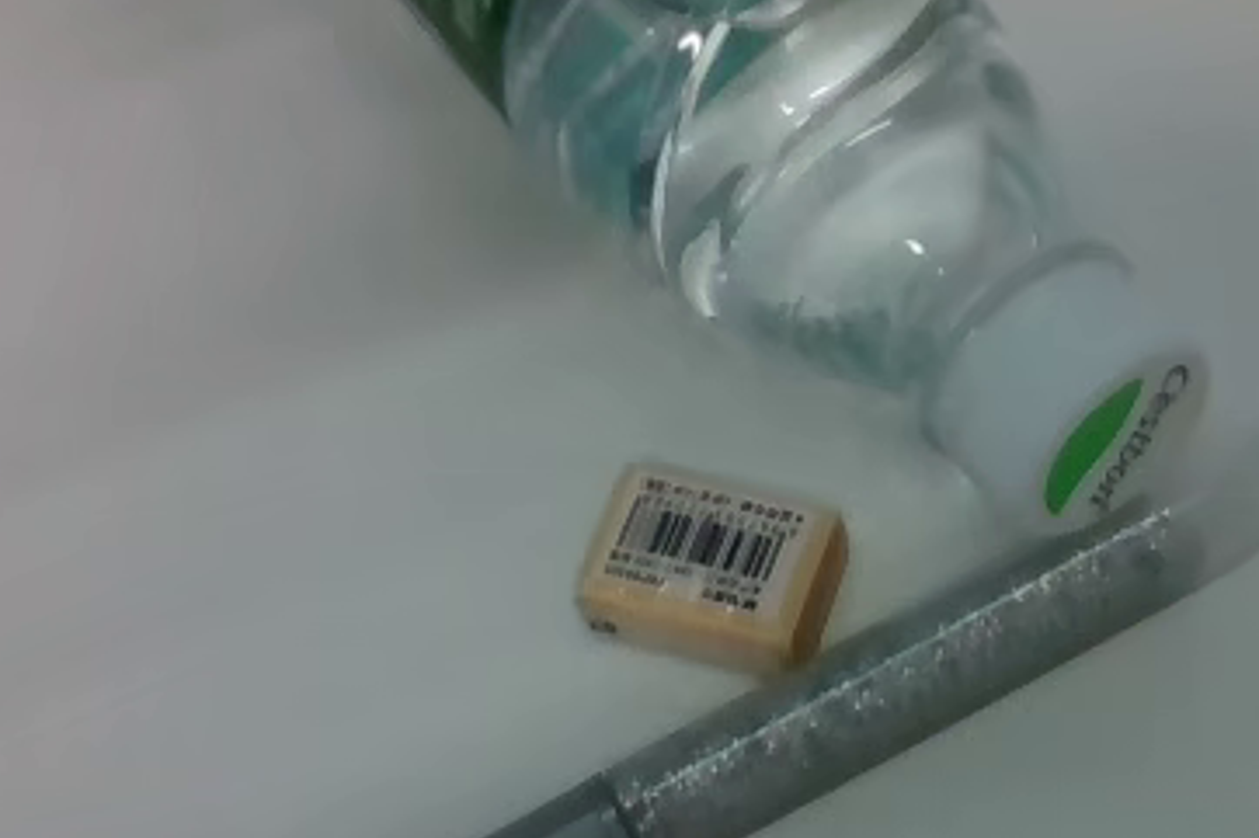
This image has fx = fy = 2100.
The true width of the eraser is 2.4 cm.
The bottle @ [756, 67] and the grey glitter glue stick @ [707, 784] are 8.9 cm apart.
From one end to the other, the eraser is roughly 3.3 cm.
